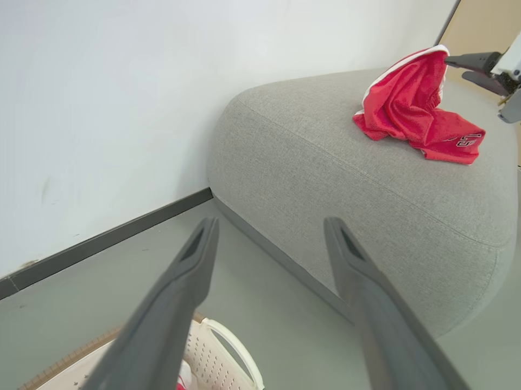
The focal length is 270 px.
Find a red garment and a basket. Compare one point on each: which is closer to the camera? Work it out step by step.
Red garment: pixel (400, 114), depth ~ 39.5 cm
Basket: pixel (220, 374), depth ~ 35.1 cm
Compare the depths: 35.1 < 39.5
Closer to the camera: basket
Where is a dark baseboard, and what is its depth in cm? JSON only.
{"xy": [131, 229], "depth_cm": 59.9}
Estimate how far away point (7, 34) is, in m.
0.283
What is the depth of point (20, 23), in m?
0.286
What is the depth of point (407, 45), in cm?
122.2
